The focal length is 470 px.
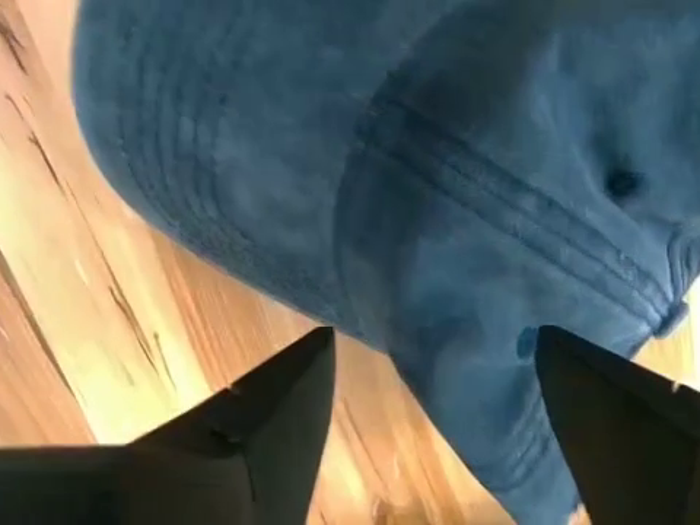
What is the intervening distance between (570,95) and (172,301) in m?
0.159

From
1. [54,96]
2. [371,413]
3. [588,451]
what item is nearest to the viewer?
[588,451]

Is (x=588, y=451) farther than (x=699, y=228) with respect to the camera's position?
No

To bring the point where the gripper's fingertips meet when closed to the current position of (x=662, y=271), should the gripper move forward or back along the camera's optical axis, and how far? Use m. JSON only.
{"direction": "forward", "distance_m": 0.023}

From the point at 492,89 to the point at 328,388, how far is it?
7.8cm

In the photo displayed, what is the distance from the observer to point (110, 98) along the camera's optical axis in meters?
0.130

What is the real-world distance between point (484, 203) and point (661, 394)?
0.062 m

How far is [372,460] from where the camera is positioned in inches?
8.35

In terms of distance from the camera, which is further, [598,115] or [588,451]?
[598,115]

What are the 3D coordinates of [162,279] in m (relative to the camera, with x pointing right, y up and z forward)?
(-0.072, -0.006, 0.190)

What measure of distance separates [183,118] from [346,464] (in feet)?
0.524

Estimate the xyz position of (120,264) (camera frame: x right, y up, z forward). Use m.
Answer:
(-0.087, -0.001, 0.190)

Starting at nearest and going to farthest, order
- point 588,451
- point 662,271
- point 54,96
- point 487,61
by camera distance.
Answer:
point 588,451
point 487,61
point 662,271
point 54,96

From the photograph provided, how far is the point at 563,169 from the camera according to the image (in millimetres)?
113

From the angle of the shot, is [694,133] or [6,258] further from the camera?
[6,258]

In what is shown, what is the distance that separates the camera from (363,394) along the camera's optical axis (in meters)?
0.201

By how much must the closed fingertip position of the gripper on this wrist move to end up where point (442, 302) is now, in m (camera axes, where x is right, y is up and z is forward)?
(0.002, 0.008, 0.016)

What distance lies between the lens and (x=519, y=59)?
0.106 meters

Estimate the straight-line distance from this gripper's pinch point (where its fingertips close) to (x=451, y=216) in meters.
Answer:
0.032

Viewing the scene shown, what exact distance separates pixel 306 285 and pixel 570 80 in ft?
0.303

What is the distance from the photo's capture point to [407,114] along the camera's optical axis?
11.5 cm

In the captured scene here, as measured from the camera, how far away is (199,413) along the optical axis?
0.068 metres

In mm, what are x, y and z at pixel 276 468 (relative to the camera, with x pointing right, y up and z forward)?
(-10, -30, 69)

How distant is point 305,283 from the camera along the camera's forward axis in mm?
148

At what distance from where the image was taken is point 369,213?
126mm

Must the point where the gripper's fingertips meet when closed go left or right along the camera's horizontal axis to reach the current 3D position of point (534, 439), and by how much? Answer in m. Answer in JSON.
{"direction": "right", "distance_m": 0.029}

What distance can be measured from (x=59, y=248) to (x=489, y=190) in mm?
163
